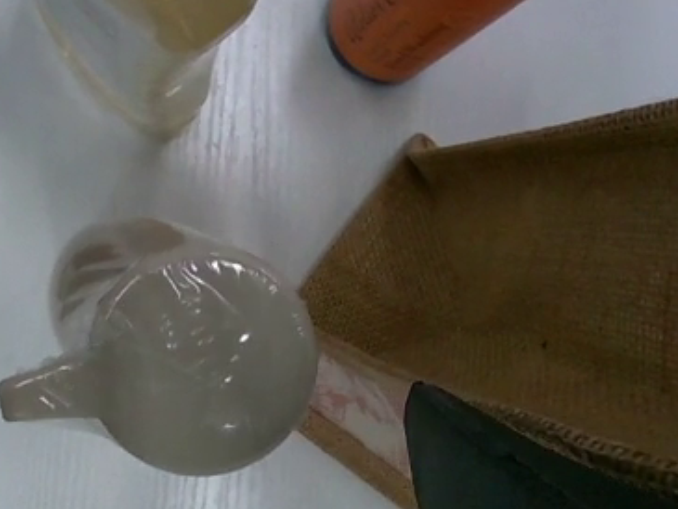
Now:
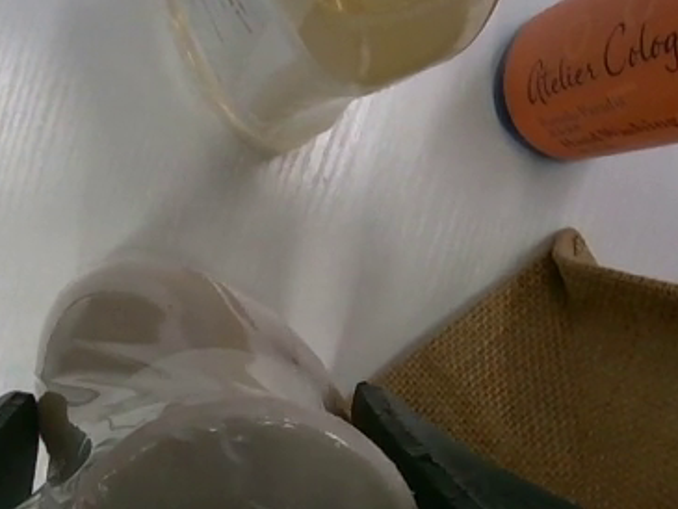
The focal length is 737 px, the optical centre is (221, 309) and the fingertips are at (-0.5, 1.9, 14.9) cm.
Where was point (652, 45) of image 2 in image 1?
out of view
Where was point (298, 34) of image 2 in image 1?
[140, 28]
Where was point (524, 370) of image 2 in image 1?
[407, 247]
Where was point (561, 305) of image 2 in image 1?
[424, 191]
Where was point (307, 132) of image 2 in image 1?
[185, 107]
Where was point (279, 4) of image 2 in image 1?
[121, 12]
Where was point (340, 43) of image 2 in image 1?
[168, 25]
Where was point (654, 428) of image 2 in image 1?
[494, 252]
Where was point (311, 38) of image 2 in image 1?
[148, 28]
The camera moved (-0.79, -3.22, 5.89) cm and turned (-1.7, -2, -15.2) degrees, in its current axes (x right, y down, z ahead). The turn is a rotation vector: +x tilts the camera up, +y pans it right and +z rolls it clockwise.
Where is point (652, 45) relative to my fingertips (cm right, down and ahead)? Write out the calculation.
In image 1: out of view, so can't triangulate
Depth by eye ≈ 18.1 cm
Right of the camera ≈ 10.8 cm
Down from the camera ≈ -6.6 cm
Offset = (right, down, depth) - fingertips = (10.8, -6.6, 18.1) - (-0.5, 1.9, 14.9) = (11.3, -8.5, 3.2) cm
Is that point where the fingertips would close? no
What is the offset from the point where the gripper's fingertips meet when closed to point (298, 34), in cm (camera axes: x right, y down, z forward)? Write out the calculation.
In image 1: (140, 28)
Lens distortion: small
Without the rotation = (140, 28) rotated by (1.7, 2, 15.2) degrees = (245, -5)
Parallax in x = 245 - 298 = -53 px
Pixels from centre = 245 - 221 = 24 px
Depth = (focal length * move right - pixels from centre * move ahead) / parallax = (737 * (-0.79) - 24 * 5.89) / (-53) = (-582.23 - 141.36) / (-53) = -723.59 / (-53) = 13.7 cm
Right of the camera = (x - centre x) * depth / focal length = (298 - 221) * 13.7 / 737 = 1.4 cm
Down from the camera = (y - centre y) * depth / focal length = (34 - 309) * 13.7 / 737 = -5.1 cm
Offset = (right, down, depth) - fingertips = (1.4, -5.1, 13.7) - (-0.5, 1.9, 14.9) = (1.9, -7.0, -1.2) cm
Is that point where the fingertips would close? no
